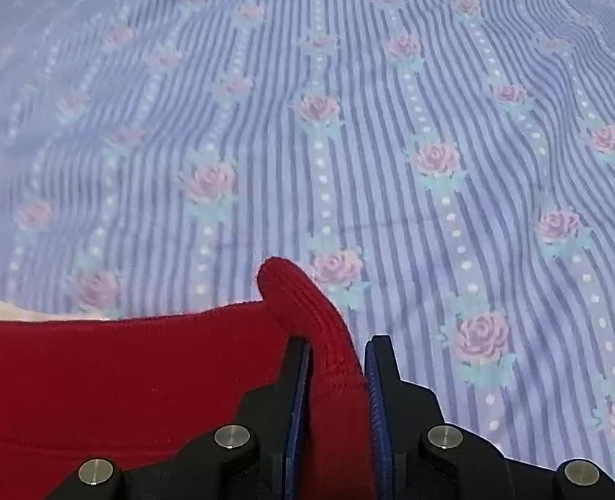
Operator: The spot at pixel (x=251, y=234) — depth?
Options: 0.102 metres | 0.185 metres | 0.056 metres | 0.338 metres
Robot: 0.185 metres
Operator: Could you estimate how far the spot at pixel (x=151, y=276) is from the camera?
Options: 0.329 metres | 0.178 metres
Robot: 0.178 metres
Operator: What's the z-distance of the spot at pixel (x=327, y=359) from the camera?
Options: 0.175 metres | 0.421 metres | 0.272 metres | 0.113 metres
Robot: 0.113 metres
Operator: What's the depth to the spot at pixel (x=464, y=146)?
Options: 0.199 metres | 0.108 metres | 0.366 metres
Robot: 0.199 metres
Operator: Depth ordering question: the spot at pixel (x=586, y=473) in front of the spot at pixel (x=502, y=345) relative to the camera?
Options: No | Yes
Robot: Yes
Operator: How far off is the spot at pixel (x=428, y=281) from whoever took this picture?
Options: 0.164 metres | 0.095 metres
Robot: 0.164 metres
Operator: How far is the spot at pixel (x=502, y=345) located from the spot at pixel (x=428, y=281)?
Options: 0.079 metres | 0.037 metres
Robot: 0.037 metres
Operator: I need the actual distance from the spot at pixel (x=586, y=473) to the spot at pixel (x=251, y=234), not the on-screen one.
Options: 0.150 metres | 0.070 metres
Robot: 0.150 metres
